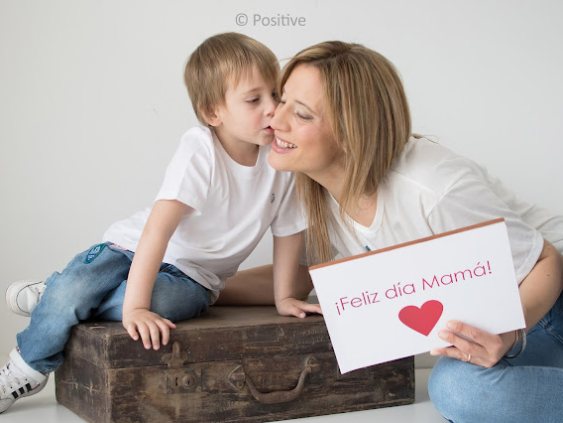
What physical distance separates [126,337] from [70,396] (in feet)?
0.93

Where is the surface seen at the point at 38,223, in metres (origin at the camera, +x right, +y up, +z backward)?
(-0.64, -0.03, -2.09)

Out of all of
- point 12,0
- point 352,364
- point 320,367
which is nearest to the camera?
point 352,364

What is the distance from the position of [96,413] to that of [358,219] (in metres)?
0.60

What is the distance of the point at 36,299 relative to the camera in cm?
176

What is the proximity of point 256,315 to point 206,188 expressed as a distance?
285mm

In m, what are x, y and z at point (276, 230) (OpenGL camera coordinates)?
(-0.01, -0.04, -1.73)

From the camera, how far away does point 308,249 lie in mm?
1723

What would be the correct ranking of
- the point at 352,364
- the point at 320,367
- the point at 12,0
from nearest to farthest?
the point at 352,364
the point at 320,367
the point at 12,0

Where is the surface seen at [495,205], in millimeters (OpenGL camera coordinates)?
(370, 11, -1394)

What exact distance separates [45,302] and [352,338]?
627mm

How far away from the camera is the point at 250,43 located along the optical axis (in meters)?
1.62

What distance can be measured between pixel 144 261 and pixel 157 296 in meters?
0.08

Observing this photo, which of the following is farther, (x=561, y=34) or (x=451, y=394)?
(x=561, y=34)

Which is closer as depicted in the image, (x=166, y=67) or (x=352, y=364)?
(x=352, y=364)

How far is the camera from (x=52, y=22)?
2048 millimetres

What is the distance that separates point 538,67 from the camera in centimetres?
232

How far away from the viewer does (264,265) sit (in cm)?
202

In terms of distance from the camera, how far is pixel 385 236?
4.89ft

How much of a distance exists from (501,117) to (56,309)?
140 centimetres

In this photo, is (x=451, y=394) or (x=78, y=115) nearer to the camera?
(x=451, y=394)

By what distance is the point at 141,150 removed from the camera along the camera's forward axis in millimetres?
2120

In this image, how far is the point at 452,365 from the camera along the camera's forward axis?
1378 mm
